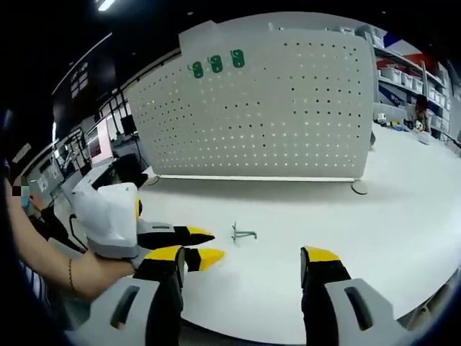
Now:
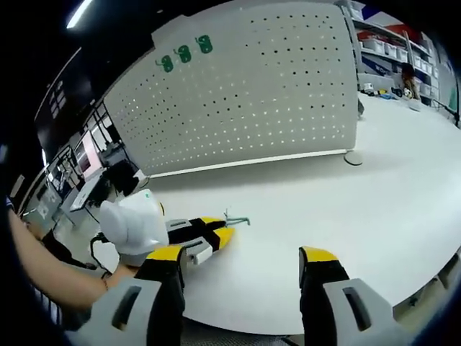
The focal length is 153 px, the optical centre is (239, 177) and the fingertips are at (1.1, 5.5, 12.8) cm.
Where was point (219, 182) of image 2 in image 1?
[228, 194]
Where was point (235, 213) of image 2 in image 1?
[243, 226]
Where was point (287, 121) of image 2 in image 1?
[303, 145]
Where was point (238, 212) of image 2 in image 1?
[246, 225]
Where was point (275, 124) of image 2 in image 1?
[292, 146]
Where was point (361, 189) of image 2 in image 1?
[363, 217]
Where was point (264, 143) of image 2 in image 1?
[279, 162]
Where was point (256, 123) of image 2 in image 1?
[274, 143]
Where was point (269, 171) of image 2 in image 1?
[279, 190]
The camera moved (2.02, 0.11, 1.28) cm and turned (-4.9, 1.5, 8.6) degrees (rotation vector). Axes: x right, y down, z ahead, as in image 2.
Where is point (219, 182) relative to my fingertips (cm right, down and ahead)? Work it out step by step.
Match in image 1: (228, 194)
Lens distortion: small
Without the rotation = (228, 194) rotated by (4.9, -1.5, -8.6) degrees = (226, 183)
Parallax in x = 226 − 219 = 7 px, too small to triangulate
Depth by eye ≈ 37.8 cm
Right of the camera ≈ -5.1 cm
Down from the camera ≈ 1.4 cm
From the fingertips = (right, down, depth) − fingertips = (-5.1, 1.4, 37.8) − (1.1, 5.5, 12.8) = (-6.2, -4.1, 25.0) cm
Between the fingers? no
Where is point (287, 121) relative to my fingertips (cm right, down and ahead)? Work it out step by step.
Match in image 1: (303, 145)
Lens distortion: small
Without the rotation = (303, 145) rotated by (4.9, -1.5, -8.6) degrees = (293, 122)
Parallax in x = 293 − 287 = 6 px, too small to triangulate
Depth by eye ≈ 30.8 cm
Right of the camera ≈ 10.4 cm
Down from the camera ≈ -12.2 cm
From the fingertips = (right, down, depth) − fingertips = (10.4, -12.2, 30.8) − (1.1, 5.5, 12.8) = (9.3, -17.7, 18.0) cm
Between the fingers? no
